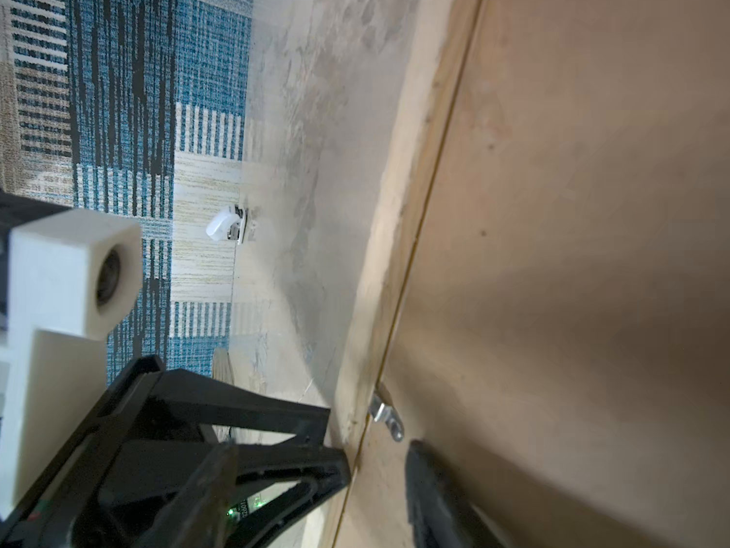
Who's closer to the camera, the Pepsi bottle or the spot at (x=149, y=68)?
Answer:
This photo doesn't show any Pepsi bottle.
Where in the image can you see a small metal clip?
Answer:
(x=387, y=418)
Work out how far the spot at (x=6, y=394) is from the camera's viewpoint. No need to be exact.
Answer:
Along the camera's viewing axis, the spot at (x=6, y=394) is 8 centimeters out.
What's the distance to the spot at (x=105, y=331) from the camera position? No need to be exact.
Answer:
Seen from the camera, the spot at (x=105, y=331) lies at a depth of 9 centimeters.
